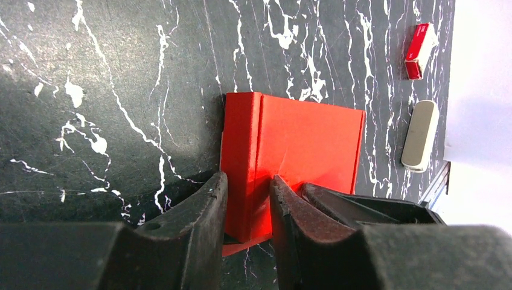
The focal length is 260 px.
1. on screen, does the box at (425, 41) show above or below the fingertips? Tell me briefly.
In the camera image, the box at (425, 41) is above the fingertips.
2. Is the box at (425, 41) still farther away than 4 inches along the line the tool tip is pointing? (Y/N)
Y
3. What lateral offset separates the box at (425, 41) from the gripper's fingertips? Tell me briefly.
9.4 inches to the right, roughly.
